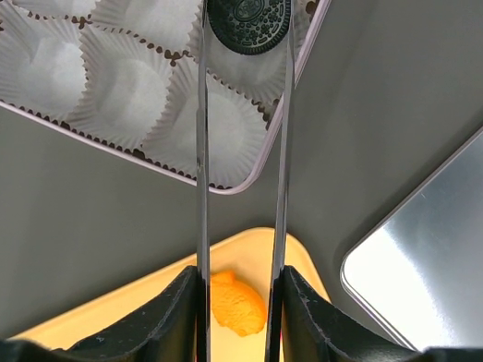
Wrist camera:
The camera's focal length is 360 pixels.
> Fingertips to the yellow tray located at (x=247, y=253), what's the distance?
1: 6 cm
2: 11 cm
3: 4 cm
2
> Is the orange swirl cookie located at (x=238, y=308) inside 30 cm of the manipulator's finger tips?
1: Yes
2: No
1
